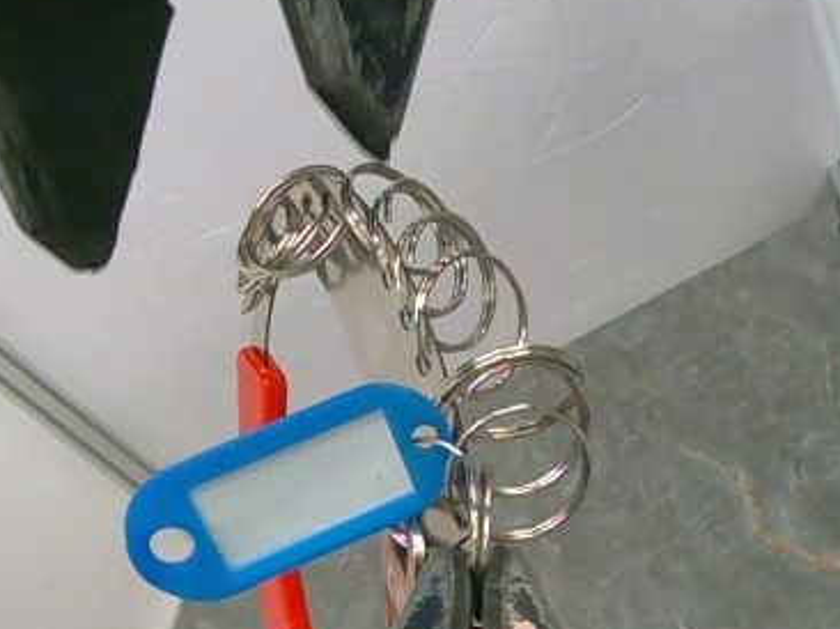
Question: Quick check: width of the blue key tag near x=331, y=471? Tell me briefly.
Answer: That'd be about 2.1 cm.

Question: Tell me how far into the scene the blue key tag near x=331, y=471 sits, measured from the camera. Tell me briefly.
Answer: The camera is 14.2 cm from the blue key tag near x=331, y=471.

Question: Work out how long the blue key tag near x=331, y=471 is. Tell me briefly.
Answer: Best guess, 4.9 cm.

